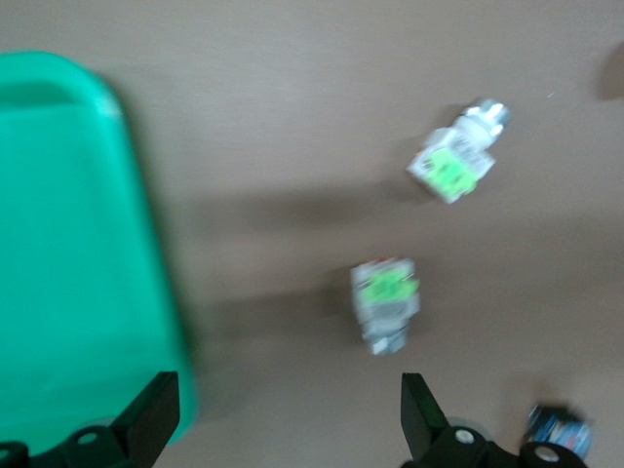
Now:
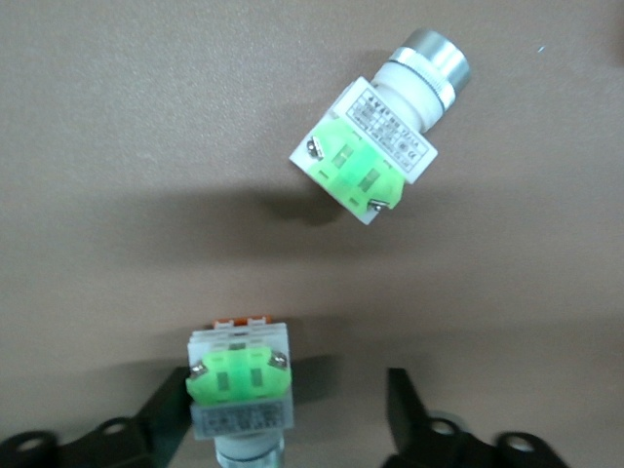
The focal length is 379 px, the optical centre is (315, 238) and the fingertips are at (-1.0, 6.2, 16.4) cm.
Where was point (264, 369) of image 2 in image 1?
[403, 280]
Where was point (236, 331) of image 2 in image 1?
[383, 263]
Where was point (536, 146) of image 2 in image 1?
[550, 151]
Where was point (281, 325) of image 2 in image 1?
[404, 258]
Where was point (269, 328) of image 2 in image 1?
[399, 259]
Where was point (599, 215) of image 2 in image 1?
[589, 190]
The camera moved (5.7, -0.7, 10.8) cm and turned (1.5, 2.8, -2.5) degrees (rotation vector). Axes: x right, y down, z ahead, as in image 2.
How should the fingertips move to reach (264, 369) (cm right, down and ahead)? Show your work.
Match in image 1: (403, 280)
Lens distortion: small
With the camera's turn undone = (403, 280) rotated by (-1.5, -2.8, 2.5) degrees = (382, 293)
Shift in x = 382 - 264 = 118 px
Pixels from centre = 382 - 315 = 67 px
Depth = (focal length · move right - pixels from centre · move ahead) / shift = (379 · 5.7 - 67 · 10.8) / 118 = (2160.3 - 723.6) / 118 = 1436.7 / 118 = 12.2 cm
Right of the camera = (x - centre x) · depth / focal length = (264 - 315) · 12.2 / 379 = -1.6 cm
Down from the camera = (y - centre y) · depth / focal length = (369 - 238) · 12.2 / 379 = 4.2 cm
Offset = (right, down, depth) - fingertips = (-1.6, 4.2, 12.2) - (-1.0, 6.2, 16.4) = (-0.6, -2.0, -4.2) cm
Between the fingers? no
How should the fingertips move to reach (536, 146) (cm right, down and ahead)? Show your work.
Match in image 1: (550, 151)
Lens distortion: small
With the camera's turn undone = (550, 151) rotated by (-1.5, -2.8, 2.5) degrees = (527, 173)
Shift in y = 173 - 146 = 27 px
Pixels from centre = 173 - 238 = -65 px
Depth = (focal length · move down - pixels from centre · move ahead) / shift = (379 · (-0.7) - (-65) · 10.8) / 27 = (-265.3 - (-702)) / 27 = 436.7 / 27 = 16.2 cm
Right of the camera ≈ 9.6 cm
Down from the camera ≈ -4.0 cm
Offset = (right, down, depth) - fingertips = (9.6, -4.0, 16.2) - (-1.0, 6.2, 16.4) = (10.6, -10.2, -0.2) cm
Between the fingers? no
